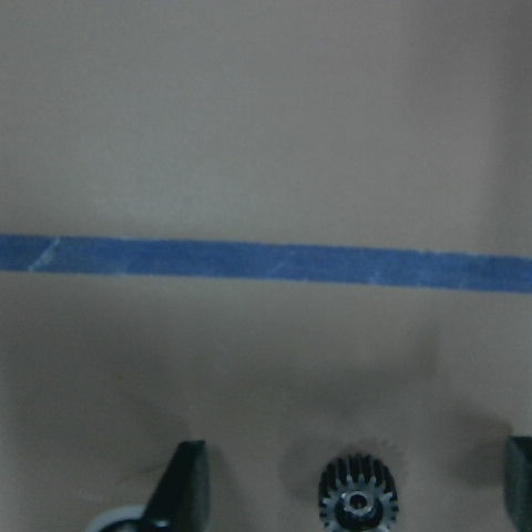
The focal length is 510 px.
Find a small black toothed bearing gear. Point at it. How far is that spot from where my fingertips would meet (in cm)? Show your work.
Where the fingertips would meet: pixel (353, 451), depth ≈ 16.0 cm
Small black toothed bearing gear: pixel (356, 490), depth ≈ 14.4 cm
Ahead = object depth - fingertip depth = 14.4 - 16.0 = -1.6 cm
Right of the fingertips ≈ 0.0 cm
Down from the fingertips ≈ 0.5 cm
Total distance = √(ahead² + right² + down²) = √((-1.6)² + 0.0² + 0.5²) = 1.7 cm
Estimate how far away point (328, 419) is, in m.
0.14
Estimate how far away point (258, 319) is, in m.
0.14
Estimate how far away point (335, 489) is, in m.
0.14
